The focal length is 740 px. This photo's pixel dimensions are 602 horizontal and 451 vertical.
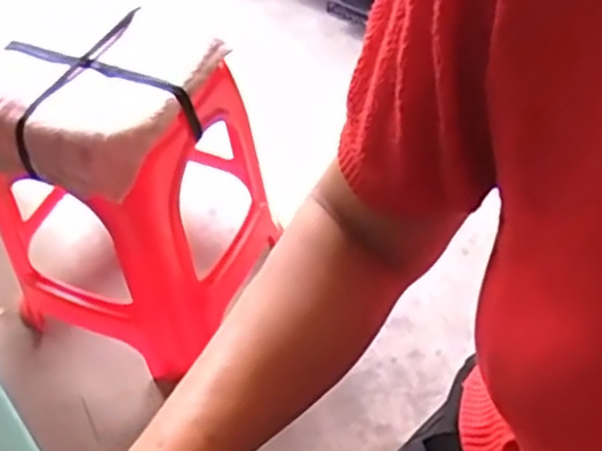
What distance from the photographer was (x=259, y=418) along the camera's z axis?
0.395 metres

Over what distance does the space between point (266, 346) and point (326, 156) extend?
2.073m

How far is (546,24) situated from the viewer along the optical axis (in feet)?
0.883

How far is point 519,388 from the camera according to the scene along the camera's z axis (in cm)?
32.9

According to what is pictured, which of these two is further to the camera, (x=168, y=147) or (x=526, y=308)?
(x=168, y=147)

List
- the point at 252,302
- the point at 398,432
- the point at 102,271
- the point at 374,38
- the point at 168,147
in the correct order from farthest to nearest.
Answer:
the point at 102,271 → the point at 398,432 → the point at 168,147 → the point at 252,302 → the point at 374,38

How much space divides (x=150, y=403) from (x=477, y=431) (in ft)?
2.857

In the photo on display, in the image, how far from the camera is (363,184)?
1.270 ft

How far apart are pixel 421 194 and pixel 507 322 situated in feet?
0.269

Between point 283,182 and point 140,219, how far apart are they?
1358 mm

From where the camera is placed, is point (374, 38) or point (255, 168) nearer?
point (374, 38)

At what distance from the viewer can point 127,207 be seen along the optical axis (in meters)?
1.014

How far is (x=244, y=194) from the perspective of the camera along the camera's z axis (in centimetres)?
153.5

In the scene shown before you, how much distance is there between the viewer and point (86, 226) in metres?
1.479

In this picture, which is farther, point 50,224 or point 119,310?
point 50,224

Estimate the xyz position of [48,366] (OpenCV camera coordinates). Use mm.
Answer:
(-442, 247, 1287)

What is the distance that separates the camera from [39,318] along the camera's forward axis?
4.356ft

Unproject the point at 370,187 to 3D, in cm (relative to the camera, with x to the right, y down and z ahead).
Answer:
(3.6, -2.0, 38.4)

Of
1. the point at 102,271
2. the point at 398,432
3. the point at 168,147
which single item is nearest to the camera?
the point at 168,147

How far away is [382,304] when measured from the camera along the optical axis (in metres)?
0.450

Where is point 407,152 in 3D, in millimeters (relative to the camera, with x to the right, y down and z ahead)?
(52, -35, 363)

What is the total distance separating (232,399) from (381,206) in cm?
12.6
